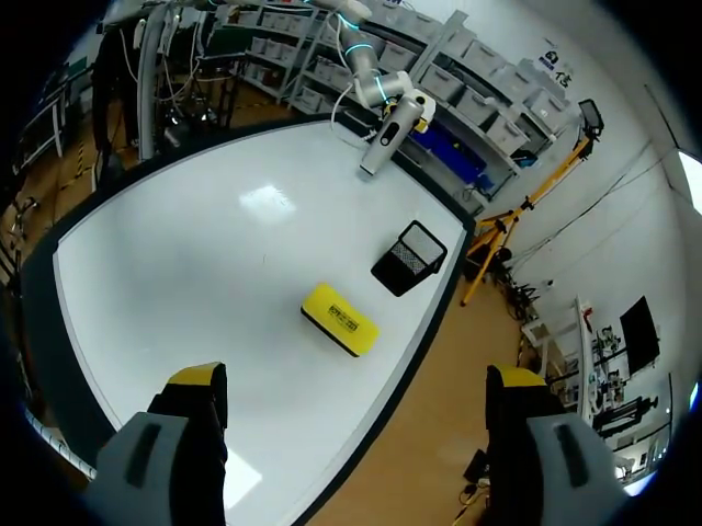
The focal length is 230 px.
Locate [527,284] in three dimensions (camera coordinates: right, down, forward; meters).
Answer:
(2.032, 0.191, 2.210)

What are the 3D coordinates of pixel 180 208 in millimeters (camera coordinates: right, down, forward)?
(-299, -101, 299)

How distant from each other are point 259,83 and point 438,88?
7.493 ft

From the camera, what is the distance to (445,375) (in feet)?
4.246

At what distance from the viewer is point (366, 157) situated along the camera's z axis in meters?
0.456

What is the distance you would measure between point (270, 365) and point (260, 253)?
0.545 feet

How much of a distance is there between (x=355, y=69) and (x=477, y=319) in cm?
186.1

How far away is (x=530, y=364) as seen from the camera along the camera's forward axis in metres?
1.748

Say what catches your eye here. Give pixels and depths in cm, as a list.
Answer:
- yellow eraser (340, 320): 30.5 cm

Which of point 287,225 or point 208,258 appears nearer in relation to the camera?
point 208,258

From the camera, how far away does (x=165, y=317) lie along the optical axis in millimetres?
218

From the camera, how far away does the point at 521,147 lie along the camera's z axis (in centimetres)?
144.5

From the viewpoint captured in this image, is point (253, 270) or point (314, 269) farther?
point (314, 269)

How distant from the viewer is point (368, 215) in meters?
0.481

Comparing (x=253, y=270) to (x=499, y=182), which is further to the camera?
(x=499, y=182)

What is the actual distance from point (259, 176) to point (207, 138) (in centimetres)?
20.2

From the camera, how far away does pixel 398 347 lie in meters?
0.351

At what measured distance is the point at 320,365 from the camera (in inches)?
11.24
